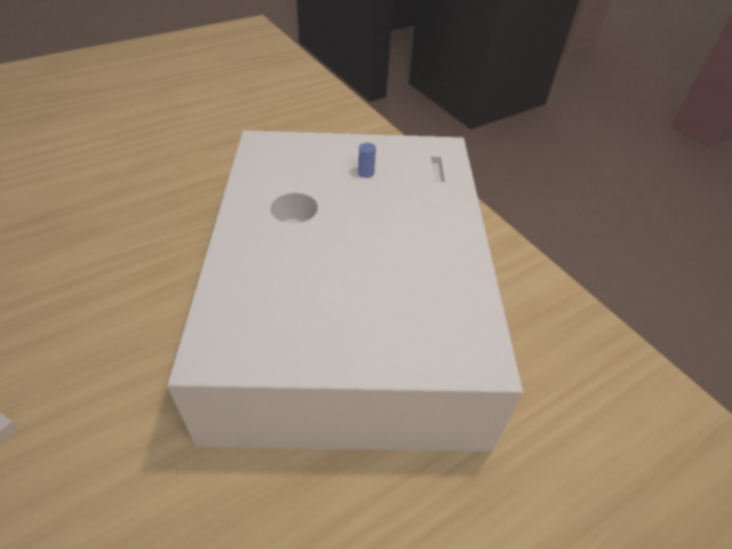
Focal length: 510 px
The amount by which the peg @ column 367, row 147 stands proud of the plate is 1.9 centimeters.
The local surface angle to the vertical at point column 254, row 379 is 90°.
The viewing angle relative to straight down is 43°.
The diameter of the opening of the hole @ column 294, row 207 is 2.8 centimeters.
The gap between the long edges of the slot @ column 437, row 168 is 0.7 centimeters.
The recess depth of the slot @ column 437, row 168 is 0.6 centimeters.
